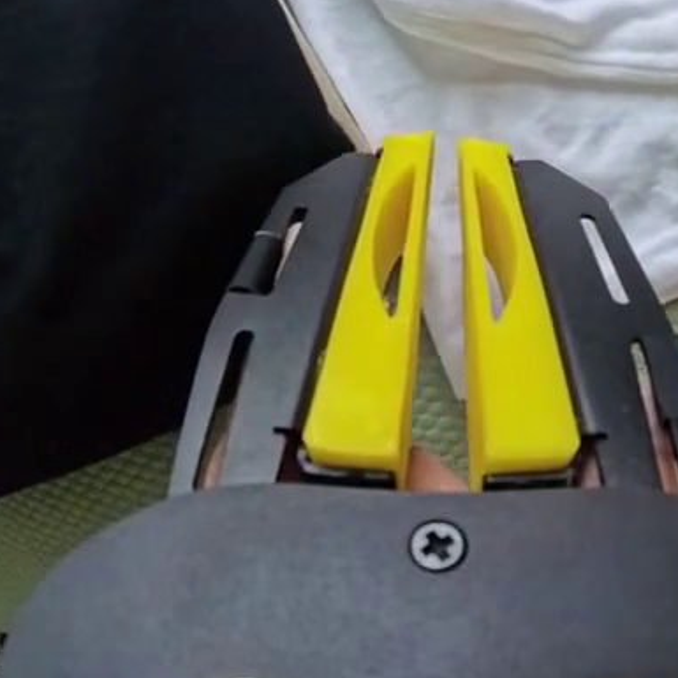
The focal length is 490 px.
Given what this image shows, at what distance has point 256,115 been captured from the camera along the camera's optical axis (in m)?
0.146

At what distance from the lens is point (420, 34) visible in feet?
0.581

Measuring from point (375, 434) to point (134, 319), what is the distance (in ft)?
0.359

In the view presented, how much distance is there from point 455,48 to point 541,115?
0.157 feet

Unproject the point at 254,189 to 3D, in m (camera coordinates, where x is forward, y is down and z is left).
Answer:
(0.152, -0.046, 0.028)

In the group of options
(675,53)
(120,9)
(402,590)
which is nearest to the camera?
(402,590)

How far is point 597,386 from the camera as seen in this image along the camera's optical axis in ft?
0.229

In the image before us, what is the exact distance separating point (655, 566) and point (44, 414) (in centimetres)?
17.0

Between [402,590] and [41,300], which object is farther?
[41,300]

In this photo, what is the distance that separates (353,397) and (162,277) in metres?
0.099

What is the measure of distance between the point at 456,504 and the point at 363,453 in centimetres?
1.6

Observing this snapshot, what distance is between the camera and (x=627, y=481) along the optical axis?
62 millimetres

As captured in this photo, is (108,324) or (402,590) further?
(108,324)

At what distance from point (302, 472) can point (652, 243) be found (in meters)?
0.182

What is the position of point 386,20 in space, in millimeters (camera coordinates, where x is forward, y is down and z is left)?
(178, -133, -16)

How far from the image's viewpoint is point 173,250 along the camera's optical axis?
0.494 feet

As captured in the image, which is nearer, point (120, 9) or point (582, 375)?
point (582, 375)

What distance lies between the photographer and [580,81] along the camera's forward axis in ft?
0.563

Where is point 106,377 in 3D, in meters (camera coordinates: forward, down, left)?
(0.159, 0.016, 0.076)

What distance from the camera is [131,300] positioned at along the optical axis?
15.2 cm

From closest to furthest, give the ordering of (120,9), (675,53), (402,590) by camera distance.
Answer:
(402,590)
(120,9)
(675,53)

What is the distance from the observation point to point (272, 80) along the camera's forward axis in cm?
14.6

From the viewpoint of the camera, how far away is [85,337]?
151 mm
